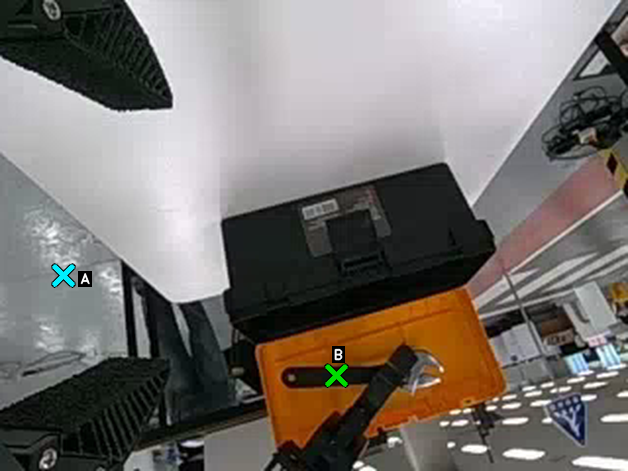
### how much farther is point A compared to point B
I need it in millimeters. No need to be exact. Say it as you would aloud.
one thousand seven hundred eighty-nine millimetres

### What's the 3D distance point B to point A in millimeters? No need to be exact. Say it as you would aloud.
two thousand two hundred seventy-two millimetres

